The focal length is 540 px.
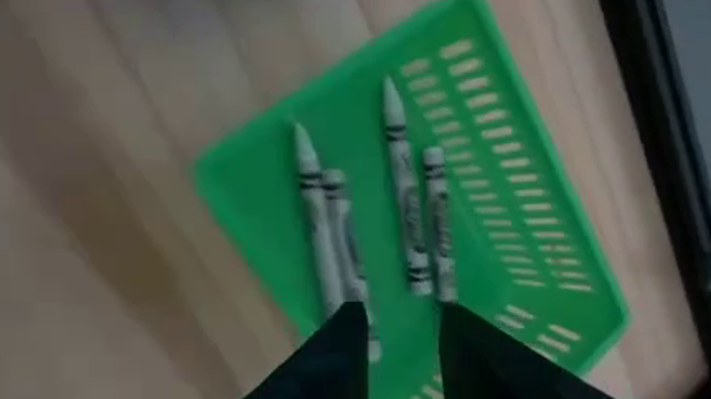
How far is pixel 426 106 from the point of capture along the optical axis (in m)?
0.23

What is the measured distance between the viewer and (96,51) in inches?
7.28

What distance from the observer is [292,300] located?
15.7cm

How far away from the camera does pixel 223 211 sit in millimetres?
147

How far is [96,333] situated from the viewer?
18.6 centimetres

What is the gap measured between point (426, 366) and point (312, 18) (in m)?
0.16

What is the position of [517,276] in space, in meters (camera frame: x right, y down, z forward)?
(0.076, 0.036, 0.251)

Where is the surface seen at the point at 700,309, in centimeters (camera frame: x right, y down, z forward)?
(21.2, 6.7, 32.4)

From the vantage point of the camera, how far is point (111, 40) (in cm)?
18.7

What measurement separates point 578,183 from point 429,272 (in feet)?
0.34

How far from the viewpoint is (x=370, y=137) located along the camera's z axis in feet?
0.74

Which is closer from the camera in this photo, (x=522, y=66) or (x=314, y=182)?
(x=314, y=182)

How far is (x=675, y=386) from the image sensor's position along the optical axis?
32.5 cm

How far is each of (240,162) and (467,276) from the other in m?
0.12

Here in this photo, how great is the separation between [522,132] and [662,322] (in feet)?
0.64

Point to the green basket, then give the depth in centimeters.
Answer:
(487, 180), 22.7 centimeters

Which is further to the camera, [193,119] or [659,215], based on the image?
[659,215]

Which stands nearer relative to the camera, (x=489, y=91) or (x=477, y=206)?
(x=489, y=91)
